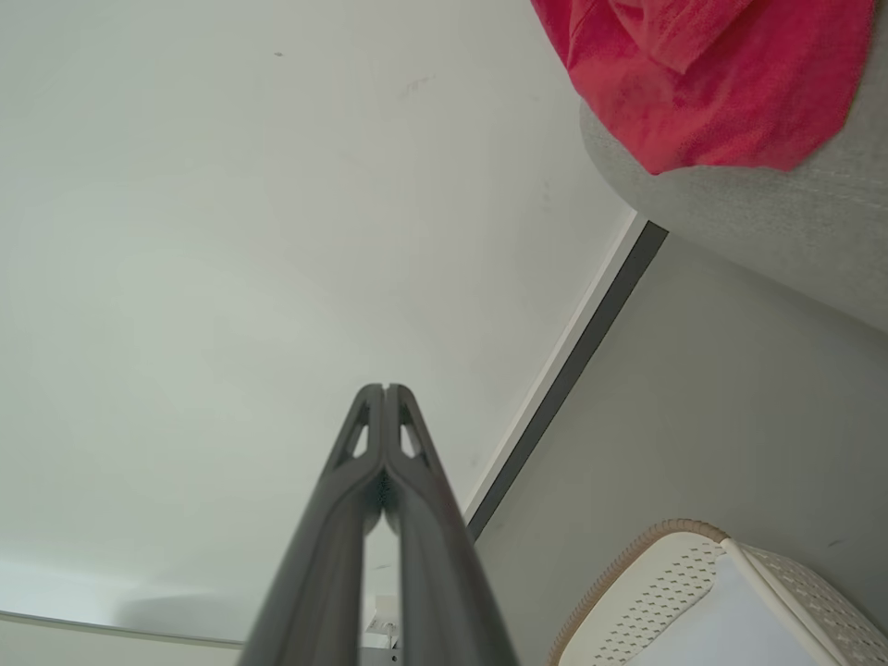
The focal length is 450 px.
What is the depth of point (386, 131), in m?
0.56
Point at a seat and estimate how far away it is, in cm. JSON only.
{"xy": [834, 240], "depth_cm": 18.7}
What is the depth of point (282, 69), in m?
0.52
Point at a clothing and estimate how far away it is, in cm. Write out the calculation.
Pixel: (711, 75)
Edges: (574, 87), (857, 87)
Apparent span = 857 − 574 = 283 px
True span ≈ 11.8 cm
Distance = focal length × true span / apparent span = 450 × 11.8 / 283 = 18.8 cm
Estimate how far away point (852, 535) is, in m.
0.38
